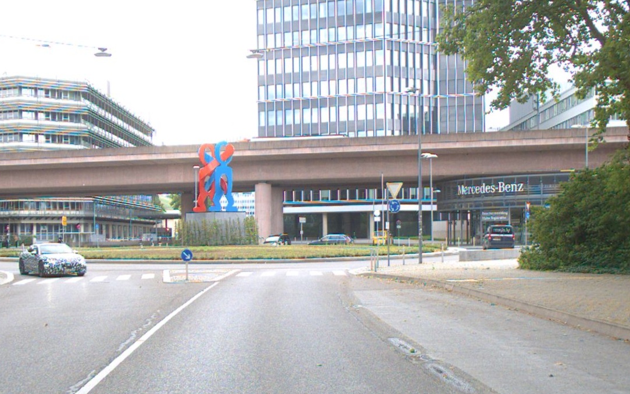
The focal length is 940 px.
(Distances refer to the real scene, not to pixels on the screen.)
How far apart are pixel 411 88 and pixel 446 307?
27946mm

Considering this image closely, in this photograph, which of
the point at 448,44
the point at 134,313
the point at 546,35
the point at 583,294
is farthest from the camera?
the point at 546,35

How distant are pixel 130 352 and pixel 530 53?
81.3 feet

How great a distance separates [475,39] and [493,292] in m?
13.2

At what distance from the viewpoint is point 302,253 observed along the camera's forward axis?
56.5m

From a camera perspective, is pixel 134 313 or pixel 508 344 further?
pixel 134 313

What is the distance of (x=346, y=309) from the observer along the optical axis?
20.5 metres

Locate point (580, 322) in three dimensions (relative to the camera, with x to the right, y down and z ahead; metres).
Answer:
(4.49, 2.01, 15.90)

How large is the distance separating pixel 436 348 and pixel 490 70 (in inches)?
1092

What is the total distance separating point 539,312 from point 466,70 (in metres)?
20.2

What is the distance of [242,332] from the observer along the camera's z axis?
1551 centimetres

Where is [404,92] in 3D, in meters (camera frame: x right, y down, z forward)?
(4.50, -5.00, 47.60)

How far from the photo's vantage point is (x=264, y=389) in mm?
9501

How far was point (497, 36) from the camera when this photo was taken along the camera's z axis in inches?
1415

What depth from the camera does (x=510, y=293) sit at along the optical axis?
71.7 feet

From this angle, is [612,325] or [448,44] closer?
[612,325]

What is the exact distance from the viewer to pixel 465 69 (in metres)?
37.3

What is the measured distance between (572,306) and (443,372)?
23.7 ft

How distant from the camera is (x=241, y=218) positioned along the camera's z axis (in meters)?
69.2

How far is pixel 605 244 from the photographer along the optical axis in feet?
108

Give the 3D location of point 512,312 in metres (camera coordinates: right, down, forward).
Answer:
(3.97, 2.21, 18.90)

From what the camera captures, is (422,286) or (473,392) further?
(422,286)

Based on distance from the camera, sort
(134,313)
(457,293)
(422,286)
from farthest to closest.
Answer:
(422,286), (457,293), (134,313)
